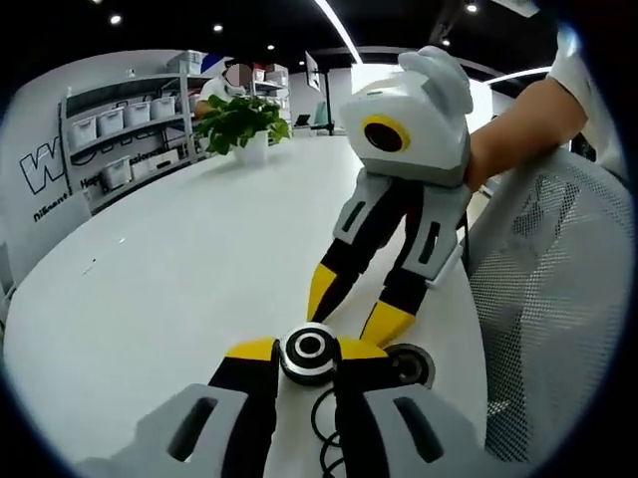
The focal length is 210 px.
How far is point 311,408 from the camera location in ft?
0.336

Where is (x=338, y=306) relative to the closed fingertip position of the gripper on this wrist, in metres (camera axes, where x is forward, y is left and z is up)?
(0.060, -0.017, 0.004)

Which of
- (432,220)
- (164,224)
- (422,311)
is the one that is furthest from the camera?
(164,224)

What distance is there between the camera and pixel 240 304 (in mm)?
181

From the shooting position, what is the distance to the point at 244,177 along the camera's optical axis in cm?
56.8

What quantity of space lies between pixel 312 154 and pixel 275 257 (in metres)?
0.680

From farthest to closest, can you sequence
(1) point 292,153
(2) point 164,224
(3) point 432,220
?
1. (1) point 292,153
2. (2) point 164,224
3. (3) point 432,220

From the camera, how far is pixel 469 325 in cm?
13.8

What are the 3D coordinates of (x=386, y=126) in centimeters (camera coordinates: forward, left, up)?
(9.5, -3.8, 6.1)

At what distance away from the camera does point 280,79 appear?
3.161m

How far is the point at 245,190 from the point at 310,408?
454 millimetres

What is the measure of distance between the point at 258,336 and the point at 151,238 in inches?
12.04

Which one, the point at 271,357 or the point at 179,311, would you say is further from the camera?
the point at 179,311

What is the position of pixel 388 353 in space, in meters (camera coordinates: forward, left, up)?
(0.117, -0.047, -0.071)

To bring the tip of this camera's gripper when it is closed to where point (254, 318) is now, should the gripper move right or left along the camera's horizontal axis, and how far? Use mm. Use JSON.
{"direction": "left", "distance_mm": 55}

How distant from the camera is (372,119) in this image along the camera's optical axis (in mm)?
95

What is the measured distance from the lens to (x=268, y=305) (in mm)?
180

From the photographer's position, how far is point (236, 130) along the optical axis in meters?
0.634

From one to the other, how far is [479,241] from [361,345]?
0.220 metres

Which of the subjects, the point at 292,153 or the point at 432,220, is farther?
the point at 292,153

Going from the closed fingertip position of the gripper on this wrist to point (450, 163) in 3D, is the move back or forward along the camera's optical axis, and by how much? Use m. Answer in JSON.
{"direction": "back", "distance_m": 0.023}

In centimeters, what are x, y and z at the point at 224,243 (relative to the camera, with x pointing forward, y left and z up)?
(27.3, 12.4, -0.1)

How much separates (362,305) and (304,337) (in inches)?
2.59

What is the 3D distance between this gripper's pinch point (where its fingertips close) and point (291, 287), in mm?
88

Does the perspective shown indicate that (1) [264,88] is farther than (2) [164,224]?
Yes

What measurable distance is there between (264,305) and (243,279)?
0.046 m

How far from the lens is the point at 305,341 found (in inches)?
5.05
